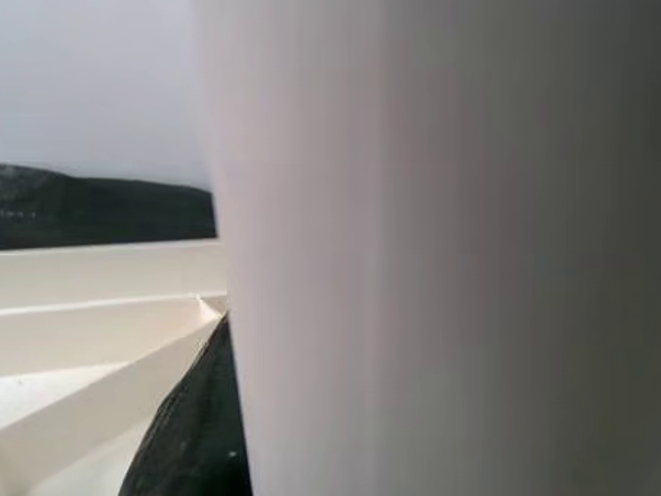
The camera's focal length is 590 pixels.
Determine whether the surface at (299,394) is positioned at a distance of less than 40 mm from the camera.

No

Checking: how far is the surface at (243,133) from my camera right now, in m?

0.061 m

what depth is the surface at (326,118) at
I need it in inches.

2.1 in

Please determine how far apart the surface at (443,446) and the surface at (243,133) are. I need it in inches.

1.5 in

